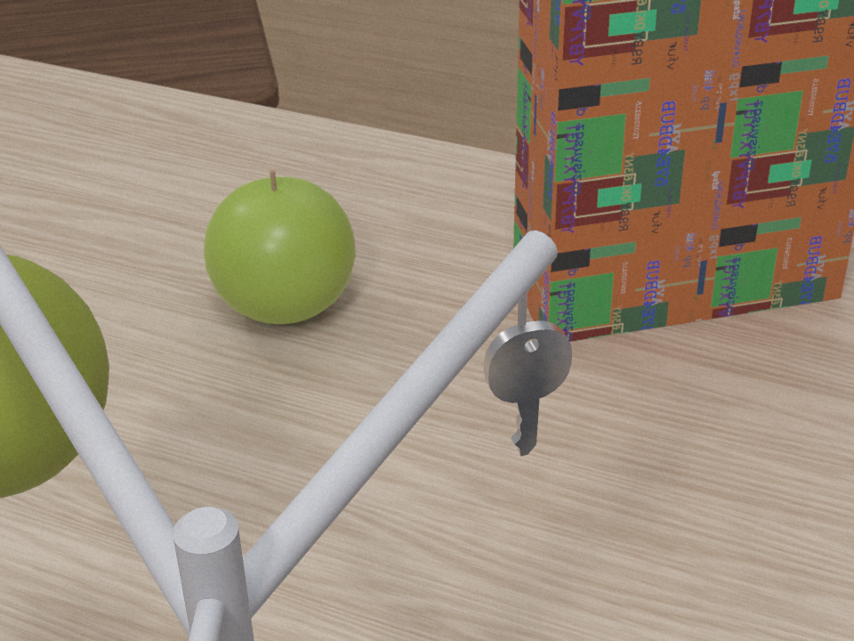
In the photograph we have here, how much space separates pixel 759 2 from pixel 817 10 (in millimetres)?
29

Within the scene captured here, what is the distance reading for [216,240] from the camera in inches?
25.39

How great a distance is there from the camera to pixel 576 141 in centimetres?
59.5

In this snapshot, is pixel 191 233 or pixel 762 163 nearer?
pixel 762 163

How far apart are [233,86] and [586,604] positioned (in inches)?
38.69

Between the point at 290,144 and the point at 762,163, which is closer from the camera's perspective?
the point at 762,163

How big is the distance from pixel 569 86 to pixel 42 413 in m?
0.309

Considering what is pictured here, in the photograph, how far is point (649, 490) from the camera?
0.576 metres

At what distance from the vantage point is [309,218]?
640 millimetres

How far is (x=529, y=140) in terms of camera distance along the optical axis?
632 millimetres

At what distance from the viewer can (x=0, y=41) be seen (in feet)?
4.939

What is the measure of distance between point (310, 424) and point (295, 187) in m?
0.118

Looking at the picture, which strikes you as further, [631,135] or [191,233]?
[191,233]

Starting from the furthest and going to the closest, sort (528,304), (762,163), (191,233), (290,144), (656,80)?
(290,144), (191,233), (528,304), (762,163), (656,80)

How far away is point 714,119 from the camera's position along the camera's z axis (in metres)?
0.605

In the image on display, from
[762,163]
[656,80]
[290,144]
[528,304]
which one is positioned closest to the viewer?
[656,80]

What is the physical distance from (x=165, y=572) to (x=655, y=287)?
0.415m

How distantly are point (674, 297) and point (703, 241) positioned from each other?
0.107ft

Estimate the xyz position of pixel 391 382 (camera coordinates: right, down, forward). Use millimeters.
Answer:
(-17, 29, 638)

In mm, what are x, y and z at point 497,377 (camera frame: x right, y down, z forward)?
(18, 14, 341)

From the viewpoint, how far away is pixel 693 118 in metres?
0.603

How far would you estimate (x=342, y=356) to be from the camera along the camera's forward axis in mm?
655

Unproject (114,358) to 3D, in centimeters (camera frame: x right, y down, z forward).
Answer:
(-15.1, 1.8, 65.7)
